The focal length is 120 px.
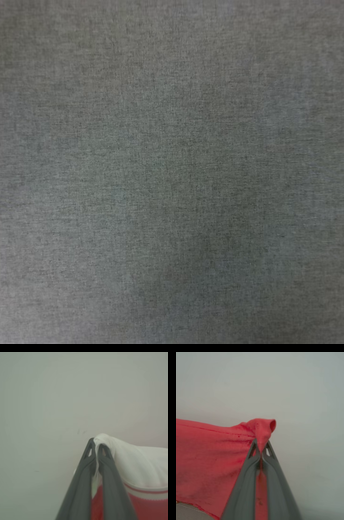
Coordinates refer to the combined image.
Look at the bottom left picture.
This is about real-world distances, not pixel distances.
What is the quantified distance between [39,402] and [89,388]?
110 millimetres

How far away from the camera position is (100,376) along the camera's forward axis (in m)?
0.234

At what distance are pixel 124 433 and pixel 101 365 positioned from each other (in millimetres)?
158

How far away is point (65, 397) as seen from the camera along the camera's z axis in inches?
9.79

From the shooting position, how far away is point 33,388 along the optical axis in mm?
249

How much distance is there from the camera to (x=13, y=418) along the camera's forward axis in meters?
0.269

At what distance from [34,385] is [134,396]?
0.695ft

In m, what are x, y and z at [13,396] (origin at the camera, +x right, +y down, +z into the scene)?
(-0.145, -0.082, 0.256)

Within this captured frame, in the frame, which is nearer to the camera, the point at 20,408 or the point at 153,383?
the point at 153,383

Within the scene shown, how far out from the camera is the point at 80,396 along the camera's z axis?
245 mm

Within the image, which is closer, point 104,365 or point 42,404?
point 104,365

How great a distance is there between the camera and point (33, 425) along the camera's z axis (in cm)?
27.1

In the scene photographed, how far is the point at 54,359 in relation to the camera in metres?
0.231

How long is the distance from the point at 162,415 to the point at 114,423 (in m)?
0.121

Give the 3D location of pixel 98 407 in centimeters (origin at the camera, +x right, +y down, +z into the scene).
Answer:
(3.2, -6.2, 24.8)

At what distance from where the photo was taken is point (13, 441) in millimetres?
276

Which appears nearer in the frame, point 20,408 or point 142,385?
point 142,385

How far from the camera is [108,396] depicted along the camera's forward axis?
0.788 ft

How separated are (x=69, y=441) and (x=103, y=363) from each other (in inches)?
7.19

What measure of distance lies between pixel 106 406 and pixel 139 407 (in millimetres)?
75

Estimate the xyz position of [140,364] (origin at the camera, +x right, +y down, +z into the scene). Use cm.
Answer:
(11.8, -15.5, 22.3)
